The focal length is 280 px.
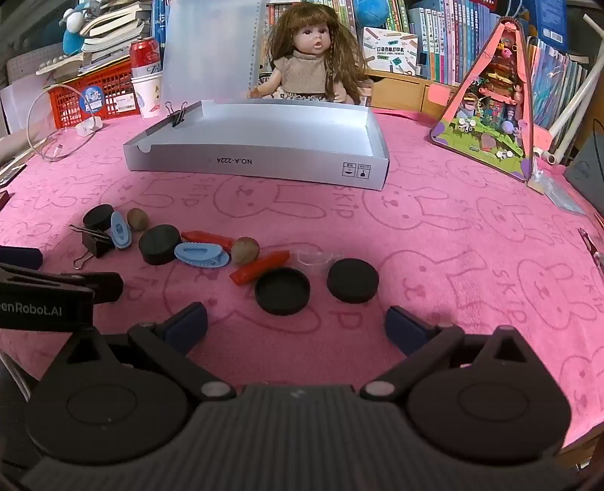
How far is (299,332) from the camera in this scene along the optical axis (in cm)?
15.4

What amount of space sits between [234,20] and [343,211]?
1.601 ft

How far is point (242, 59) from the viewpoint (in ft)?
1.525

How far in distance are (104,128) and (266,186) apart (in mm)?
503

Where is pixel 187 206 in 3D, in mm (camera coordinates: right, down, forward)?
(-102, -31, 243)

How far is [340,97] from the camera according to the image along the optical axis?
448 mm

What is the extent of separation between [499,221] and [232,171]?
0.293m

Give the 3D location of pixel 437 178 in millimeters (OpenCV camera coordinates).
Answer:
(172, -76, 312)

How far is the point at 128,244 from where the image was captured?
192mm

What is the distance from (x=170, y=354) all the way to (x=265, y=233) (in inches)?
6.15

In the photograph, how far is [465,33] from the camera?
0.423m

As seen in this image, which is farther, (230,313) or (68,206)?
(68,206)

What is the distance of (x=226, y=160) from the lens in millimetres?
276

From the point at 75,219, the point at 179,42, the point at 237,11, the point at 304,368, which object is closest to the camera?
the point at 304,368

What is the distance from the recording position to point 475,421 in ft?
0.127

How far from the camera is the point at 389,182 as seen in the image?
0.293 meters

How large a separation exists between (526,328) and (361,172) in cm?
20.4

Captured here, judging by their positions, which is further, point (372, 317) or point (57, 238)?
point (57, 238)

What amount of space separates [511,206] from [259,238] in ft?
1.001

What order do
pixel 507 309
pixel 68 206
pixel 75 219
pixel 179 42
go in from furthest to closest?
pixel 179 42
pixel 68 206
pixel 75 219
pixel 507 309

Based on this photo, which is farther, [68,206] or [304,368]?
[68,206]

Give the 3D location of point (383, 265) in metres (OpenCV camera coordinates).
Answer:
(0.062, 0.018, 0.197)

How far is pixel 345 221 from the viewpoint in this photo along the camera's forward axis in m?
0.236
